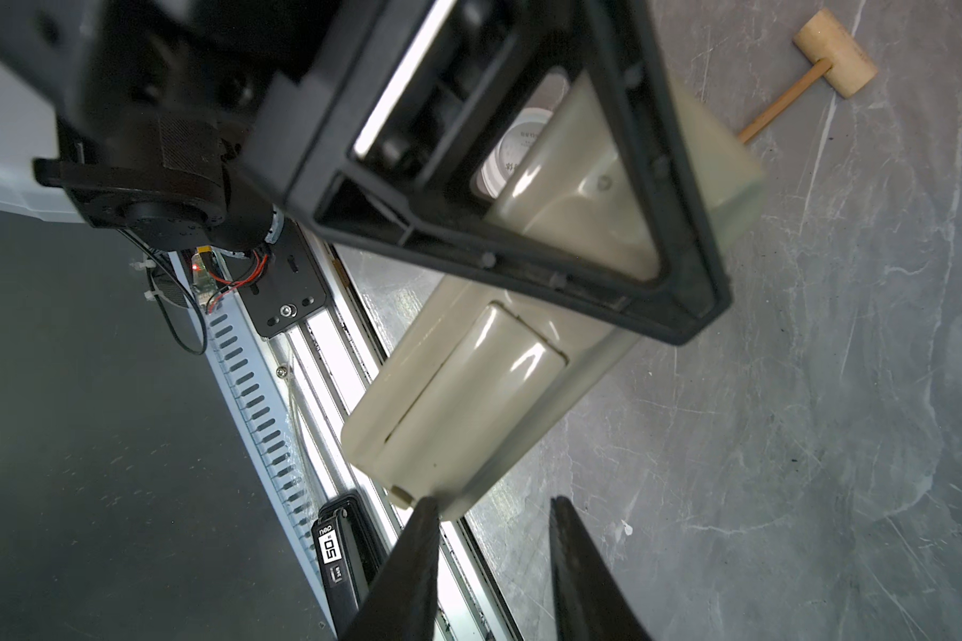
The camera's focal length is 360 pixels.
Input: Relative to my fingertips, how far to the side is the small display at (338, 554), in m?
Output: left by 0.122 m
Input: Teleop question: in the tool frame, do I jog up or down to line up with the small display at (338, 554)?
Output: down
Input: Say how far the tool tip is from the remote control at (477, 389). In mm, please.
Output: roughly 32 mm
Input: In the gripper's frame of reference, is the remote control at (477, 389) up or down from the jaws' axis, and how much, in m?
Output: up by 0.029 m
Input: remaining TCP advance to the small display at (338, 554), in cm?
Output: roughly 10.7 cm
